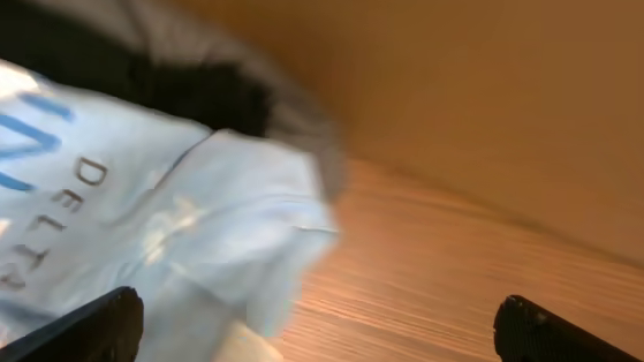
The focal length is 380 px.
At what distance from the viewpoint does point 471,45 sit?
221mm

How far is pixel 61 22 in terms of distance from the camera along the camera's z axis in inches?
9.01

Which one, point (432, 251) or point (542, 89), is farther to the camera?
point (432, 251)

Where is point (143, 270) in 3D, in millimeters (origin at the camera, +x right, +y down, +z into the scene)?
(-107, 53, 224)

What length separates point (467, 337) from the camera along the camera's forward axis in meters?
0.41

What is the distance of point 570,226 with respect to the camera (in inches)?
16.75

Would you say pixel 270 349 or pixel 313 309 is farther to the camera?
pixel 313 309

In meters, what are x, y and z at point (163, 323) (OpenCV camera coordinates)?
(-0.095, 0.085, 0.223)

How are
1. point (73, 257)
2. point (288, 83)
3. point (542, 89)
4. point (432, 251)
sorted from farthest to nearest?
1. point (432, 251)
2. point (288, 83)
3. point (542, 89)
4. point (73, 257)

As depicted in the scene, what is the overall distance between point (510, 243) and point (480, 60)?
30.8 cm

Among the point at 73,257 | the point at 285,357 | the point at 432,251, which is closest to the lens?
the point at 73,257

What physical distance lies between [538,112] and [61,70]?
12.20 inches

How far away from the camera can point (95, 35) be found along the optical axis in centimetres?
23.5

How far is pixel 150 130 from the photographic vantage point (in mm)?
223

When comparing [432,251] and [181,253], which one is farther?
[432,251]

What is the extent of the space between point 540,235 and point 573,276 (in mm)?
69

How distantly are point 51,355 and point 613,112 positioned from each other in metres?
0.30

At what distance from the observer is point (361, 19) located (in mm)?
223

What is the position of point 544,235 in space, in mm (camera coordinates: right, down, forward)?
(281, 69, 470)

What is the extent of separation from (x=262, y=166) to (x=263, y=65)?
0.275ft

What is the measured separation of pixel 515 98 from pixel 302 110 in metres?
0.17

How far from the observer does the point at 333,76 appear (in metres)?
0.28

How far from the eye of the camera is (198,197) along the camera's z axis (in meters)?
0.23
